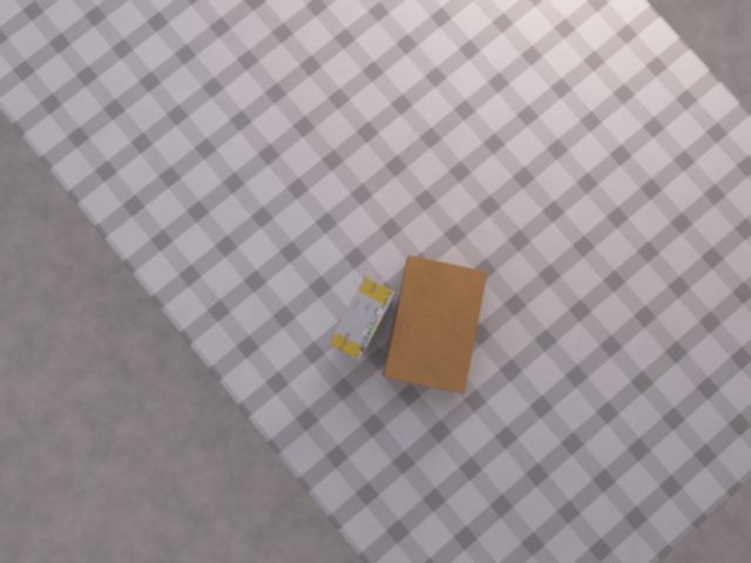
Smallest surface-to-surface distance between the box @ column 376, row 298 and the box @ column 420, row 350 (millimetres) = 8
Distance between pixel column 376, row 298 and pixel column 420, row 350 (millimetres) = 97
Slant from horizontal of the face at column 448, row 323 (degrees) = 0
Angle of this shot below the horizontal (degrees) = 85
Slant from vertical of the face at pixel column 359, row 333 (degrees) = 90
